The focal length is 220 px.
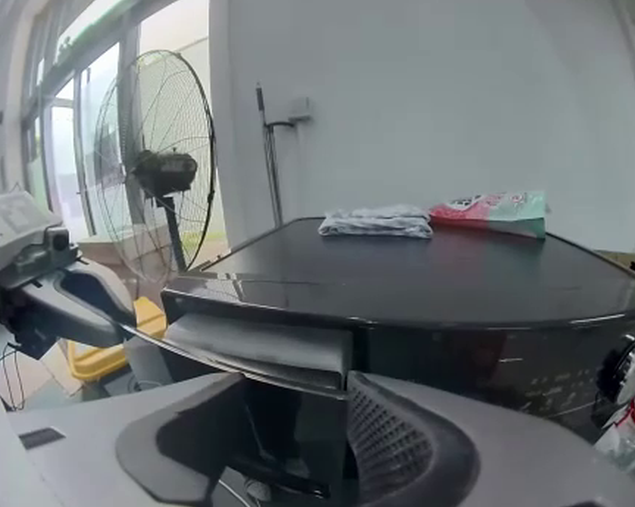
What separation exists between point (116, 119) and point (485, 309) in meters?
2.255

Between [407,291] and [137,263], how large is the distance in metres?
1.261

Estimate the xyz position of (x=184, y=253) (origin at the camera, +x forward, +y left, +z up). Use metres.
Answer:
(0.855, 0.570, 0.004)

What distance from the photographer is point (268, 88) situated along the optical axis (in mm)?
776

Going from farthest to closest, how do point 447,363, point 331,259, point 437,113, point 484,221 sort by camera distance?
1. point 437,113
2. point 484,221
3. point 331,259
4. point 447,363

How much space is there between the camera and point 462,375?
13.4cm

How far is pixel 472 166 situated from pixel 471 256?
74.2cm

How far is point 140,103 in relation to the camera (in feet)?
3.726

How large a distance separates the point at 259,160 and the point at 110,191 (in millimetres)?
1544

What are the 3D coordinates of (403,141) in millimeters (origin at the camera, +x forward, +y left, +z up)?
(776, -329, 422)

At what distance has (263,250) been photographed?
33.1cm

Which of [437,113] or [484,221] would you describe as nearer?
[484,221]

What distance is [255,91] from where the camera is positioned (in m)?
0.786

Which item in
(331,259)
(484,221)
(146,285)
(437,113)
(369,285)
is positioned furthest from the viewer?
(146,285)

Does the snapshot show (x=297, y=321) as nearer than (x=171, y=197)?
Yes

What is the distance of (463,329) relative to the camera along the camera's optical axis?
127mm

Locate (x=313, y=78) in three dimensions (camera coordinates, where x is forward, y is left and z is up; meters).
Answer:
(0.747, 0.002, 0.685)

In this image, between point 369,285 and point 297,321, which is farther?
point 369,285

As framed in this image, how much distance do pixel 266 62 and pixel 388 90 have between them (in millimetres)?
502

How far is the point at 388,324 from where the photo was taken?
0.141 m

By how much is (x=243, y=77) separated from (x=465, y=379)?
3.723ft

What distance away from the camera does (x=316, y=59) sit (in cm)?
72.1

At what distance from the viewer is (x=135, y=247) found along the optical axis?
930 millimetres
